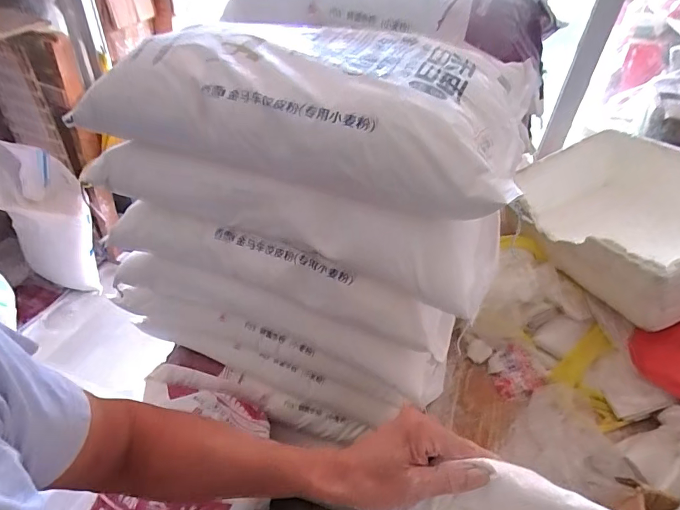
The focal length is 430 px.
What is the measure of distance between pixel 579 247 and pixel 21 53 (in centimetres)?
185.0

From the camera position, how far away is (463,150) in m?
0.54

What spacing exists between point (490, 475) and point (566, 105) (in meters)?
1.15

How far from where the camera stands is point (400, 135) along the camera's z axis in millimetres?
568

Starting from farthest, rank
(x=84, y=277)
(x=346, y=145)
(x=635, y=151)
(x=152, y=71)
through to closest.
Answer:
(x=84, y=277) > (x=635, y=151) > (x=152, y=71) > (x=346, y=145)

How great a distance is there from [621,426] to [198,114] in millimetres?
1048

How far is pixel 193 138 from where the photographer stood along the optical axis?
69.2cm

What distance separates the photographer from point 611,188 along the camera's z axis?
3.865 feet

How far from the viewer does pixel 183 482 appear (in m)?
0.41

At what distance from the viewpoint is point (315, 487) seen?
0.38m

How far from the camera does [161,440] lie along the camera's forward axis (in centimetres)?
42.3

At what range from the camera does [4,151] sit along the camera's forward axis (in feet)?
5.30

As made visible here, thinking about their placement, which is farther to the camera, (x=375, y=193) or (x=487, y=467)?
(x=375, y=193)

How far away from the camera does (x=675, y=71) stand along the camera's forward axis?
4.475 ft

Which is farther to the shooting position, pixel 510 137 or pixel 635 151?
pixel 635 151

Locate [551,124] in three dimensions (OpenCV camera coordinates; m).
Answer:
(0.602, -0.372, 1.217)

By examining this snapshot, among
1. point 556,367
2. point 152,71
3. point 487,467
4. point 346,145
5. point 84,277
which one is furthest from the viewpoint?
point 84,277

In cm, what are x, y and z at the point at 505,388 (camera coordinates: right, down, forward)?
(38.5, 31.0, 99.3)

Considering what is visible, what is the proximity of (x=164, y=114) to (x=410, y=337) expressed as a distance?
1.783 ft

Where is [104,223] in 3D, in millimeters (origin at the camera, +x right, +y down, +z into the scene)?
(-1059, -143, 1920)

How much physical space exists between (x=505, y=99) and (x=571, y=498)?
0.61m

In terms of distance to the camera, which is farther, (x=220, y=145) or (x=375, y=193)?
(x=220, y=145)

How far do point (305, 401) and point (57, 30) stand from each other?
1.48 meters
